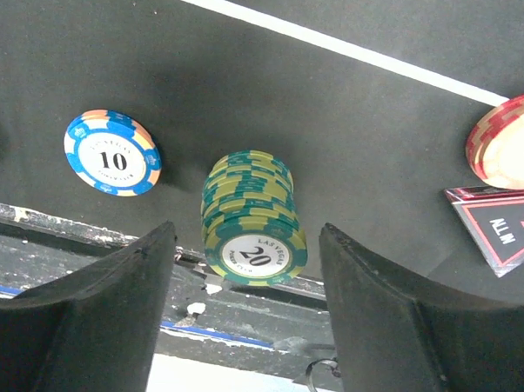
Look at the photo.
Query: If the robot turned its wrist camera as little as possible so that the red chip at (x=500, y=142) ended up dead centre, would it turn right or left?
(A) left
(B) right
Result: B
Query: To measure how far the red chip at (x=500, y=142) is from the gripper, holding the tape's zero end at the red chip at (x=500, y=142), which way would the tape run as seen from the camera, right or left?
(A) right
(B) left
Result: B
